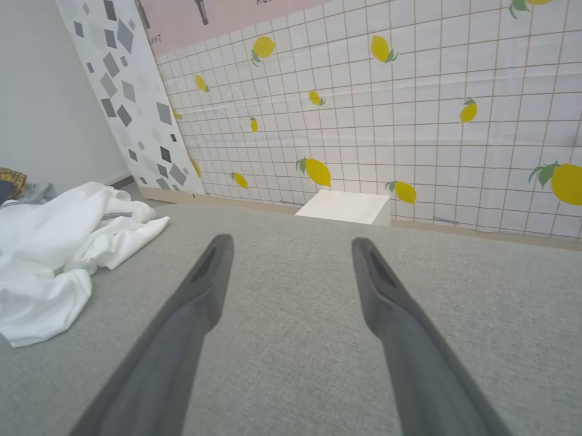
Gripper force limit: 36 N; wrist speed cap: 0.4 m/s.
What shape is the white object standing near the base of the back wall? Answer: It is boxy, with a flat top and straight edges.
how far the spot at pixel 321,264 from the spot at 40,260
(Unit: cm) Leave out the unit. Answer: 27.2
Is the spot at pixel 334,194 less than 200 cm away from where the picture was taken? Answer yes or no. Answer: yes
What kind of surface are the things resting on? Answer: A plain grey, flat surface
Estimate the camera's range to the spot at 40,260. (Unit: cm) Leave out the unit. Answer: 28.0
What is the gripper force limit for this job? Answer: 36 N
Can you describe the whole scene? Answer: A gripper with two dark fingers points out over a mostly empty grey surface. A bundle of white cloth lies on the left, and a white boxy object sits near the back. Behind them are wall panels with different prints, including a grid with yellow lemons and a pattern of grey diamonds.
